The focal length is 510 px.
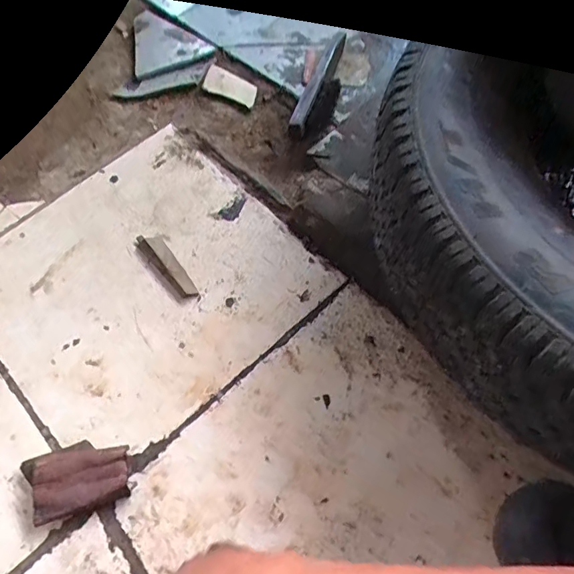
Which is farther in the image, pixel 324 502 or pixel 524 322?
pixel 324 502

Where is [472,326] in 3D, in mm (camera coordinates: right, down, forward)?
(160, 34, 440)

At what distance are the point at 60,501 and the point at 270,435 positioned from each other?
23.2 centimetres

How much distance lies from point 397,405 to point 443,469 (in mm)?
83

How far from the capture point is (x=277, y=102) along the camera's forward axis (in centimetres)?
80.6

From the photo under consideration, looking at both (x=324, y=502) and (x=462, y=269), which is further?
(x=324, y=502)

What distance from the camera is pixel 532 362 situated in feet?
1.358

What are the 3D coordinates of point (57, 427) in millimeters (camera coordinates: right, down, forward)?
(-269, 165, 598)

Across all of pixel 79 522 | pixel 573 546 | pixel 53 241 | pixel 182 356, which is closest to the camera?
pixel 573 546

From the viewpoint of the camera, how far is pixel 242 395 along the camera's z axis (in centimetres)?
60.4

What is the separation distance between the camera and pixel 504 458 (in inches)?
21.74

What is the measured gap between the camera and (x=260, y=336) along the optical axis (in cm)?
63.6

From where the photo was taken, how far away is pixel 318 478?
1.815 ft

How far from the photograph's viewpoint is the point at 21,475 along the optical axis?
57.5 cm

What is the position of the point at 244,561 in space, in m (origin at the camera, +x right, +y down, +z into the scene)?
(-0.029, 0.189, 0.351)

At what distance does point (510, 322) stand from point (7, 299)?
24.45 inches

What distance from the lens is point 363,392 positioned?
59.5cm

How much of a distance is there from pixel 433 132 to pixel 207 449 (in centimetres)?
41.5

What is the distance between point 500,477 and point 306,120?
1.727 feet

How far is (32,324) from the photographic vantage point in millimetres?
665

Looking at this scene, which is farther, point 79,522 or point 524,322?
point 79,522

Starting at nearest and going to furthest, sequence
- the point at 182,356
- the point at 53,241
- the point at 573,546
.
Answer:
the point at 573,546 < the point at 182,356 < the point at 53,241

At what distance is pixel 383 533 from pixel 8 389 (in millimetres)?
469
